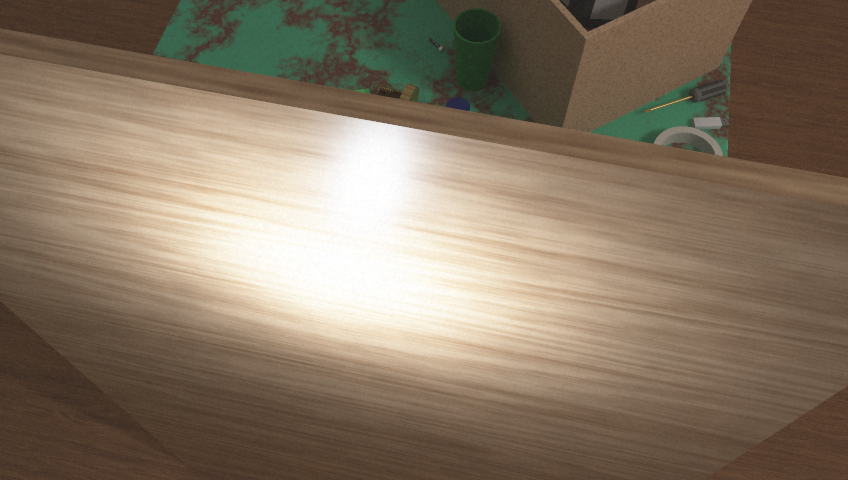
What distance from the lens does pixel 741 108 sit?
86.63 inches

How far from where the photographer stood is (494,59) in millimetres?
1156

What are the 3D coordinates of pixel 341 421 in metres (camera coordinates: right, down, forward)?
(-0.117, 0.257, 1.101)

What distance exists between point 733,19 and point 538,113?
0.296 m

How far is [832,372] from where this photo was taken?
2.064 feet

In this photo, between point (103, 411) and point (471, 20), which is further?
point (103, 411)

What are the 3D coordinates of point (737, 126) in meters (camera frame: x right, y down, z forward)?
(0.875, -0.317, 2.170)

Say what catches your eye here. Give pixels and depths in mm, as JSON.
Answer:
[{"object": "USB stick", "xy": [709, 123], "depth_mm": 1120}, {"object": "screwdriver", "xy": [701, 93], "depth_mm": 1133}]

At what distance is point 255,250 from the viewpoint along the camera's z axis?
663mm

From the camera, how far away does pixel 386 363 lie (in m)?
0.844

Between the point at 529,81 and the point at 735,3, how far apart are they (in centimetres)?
29.1

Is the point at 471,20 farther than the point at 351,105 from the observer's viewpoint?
Yes

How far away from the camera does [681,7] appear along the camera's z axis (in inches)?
38.40

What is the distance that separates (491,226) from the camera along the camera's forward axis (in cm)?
54.4

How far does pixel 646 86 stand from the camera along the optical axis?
3.618 ft

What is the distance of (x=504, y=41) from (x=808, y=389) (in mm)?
634

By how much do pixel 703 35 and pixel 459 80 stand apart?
0.344 m

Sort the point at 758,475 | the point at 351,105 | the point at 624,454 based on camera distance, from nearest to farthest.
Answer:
the point at 351,105, the point at 624,454, the point at 758,475
